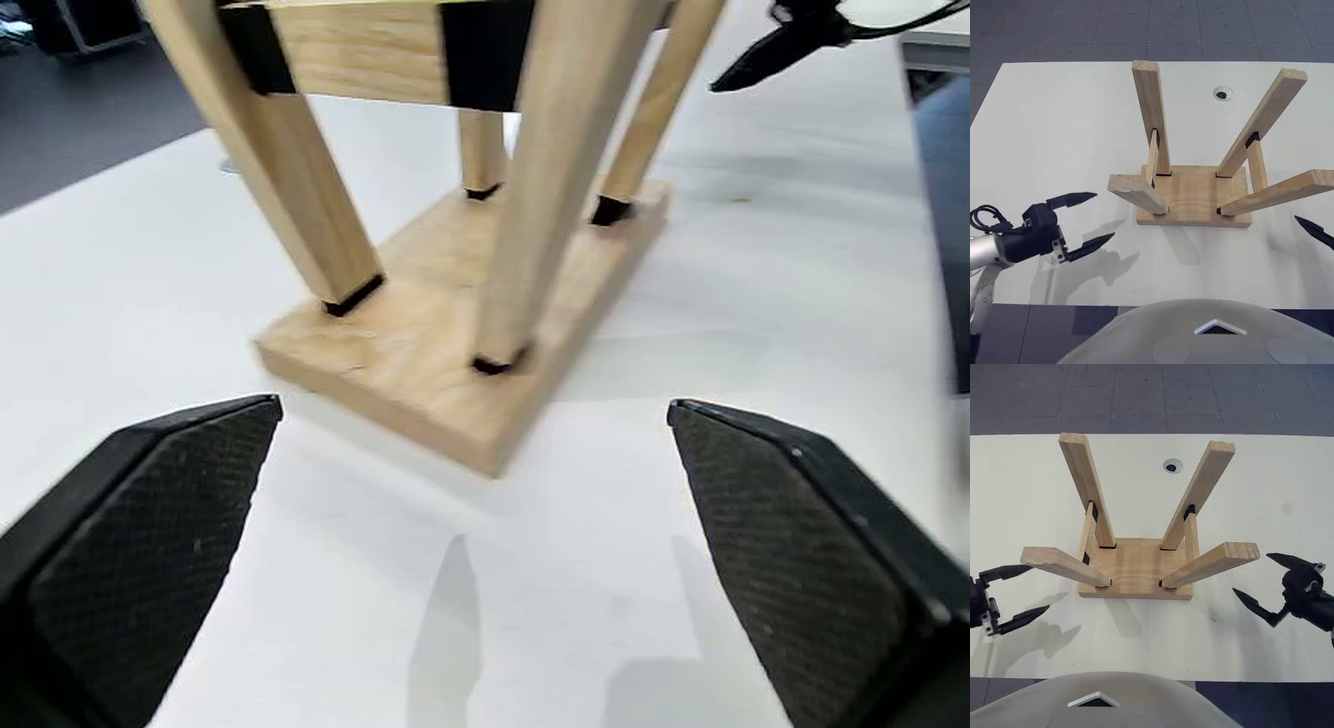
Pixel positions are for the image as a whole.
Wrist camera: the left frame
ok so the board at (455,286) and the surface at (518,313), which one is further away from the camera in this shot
The board at (455,286)

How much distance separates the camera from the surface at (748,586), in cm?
About 7.2 cm

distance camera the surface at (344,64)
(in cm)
About 14.8 cm

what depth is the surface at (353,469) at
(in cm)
About 20.0 cm

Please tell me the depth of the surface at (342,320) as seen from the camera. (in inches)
About 9.2 in

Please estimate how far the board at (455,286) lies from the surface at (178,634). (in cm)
About 20.2 cm

